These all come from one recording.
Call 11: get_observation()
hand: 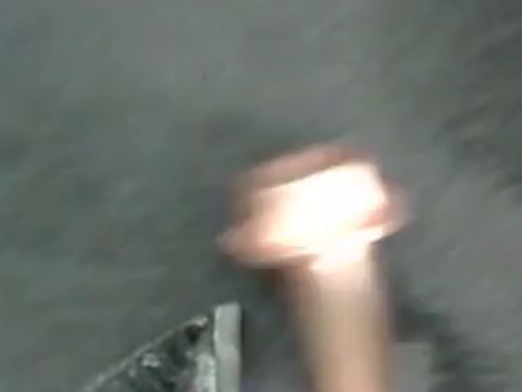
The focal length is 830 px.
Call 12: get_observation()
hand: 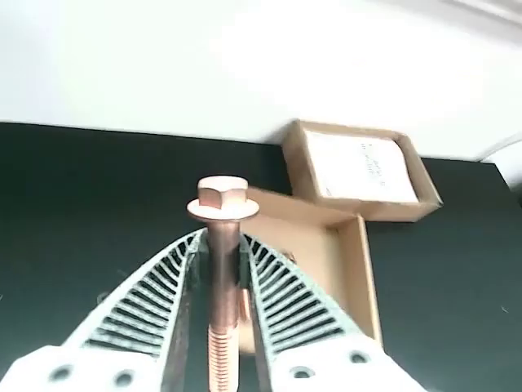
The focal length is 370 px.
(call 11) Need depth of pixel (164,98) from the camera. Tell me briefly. The camera sees pixel (164,98) at a depth of 10.5 centimeters.
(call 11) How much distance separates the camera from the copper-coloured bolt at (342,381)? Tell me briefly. The copper-coloured bolt at (342,381) appears at a camera distance of 10.4 centimeters.
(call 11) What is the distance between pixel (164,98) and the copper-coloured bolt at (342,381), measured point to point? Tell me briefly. The distance separating pixel (164,98) and the copper-coloured bolt at (342,381) is roughly 4.2 centimeters.
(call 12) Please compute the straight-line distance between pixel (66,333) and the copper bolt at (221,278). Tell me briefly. The direct distance between pixel (66,333) and the copper bolt at (221,278) works out to 24.0 centimeters.
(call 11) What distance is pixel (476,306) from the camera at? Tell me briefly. Along the camera's viewing axis, pixel (476,306) is 10.9 centimeters out.
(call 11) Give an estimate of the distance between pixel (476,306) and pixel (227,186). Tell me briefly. Between pixel (476,306) and pixel (227,186), the distance is 3.7 centimeters.
